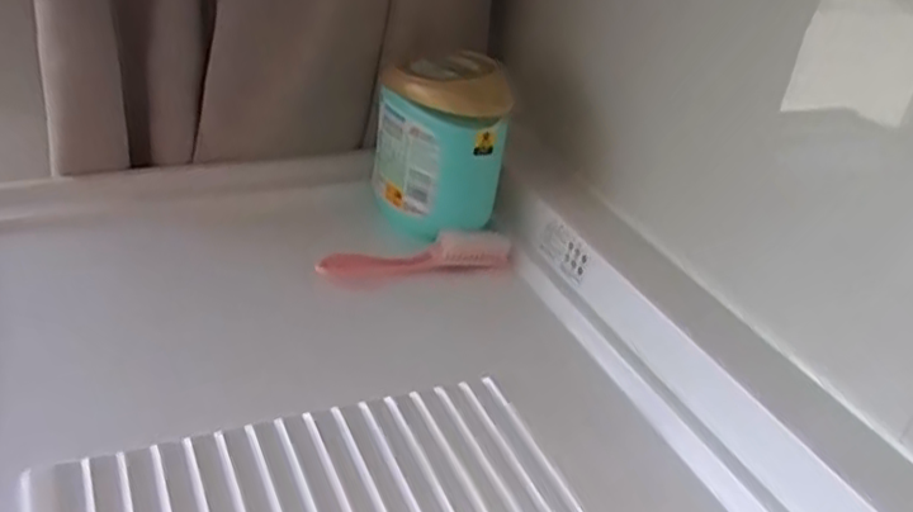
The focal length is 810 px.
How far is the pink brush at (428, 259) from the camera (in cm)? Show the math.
Opposite edges: (318, 262), (511, 246)
True span across the view: about 19.0 cm
Apparent span = sqrt((511 - 318)^2 + (262 - 246)^2) = 194 px
Distance = focal length * true span / apparent span = 810 * 19.0 / 194 = 79.3 cm
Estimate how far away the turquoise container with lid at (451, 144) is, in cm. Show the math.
Opposite edges: (432, 56), (432, 239)
True span across the view: about 18.8 cm
Apparent span = 239 - 56 = 183 px
Distance = focal length * true span / apparent span = 810 * 18.8 / 183 = 83.2 cm
